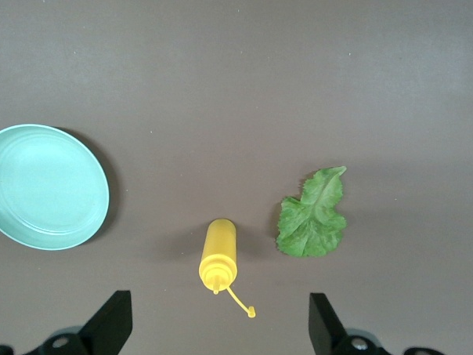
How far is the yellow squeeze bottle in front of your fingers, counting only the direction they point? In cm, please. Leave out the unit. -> 19.8
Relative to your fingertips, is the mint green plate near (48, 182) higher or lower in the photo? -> higher
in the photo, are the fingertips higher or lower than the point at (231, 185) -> lower
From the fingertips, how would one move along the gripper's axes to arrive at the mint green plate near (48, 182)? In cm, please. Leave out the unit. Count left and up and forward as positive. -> (29.2, 3.5, 31.8)
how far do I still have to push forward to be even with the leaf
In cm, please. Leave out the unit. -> 33.5
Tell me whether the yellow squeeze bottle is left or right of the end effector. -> left
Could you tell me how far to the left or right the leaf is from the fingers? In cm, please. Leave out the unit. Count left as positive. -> -12.8
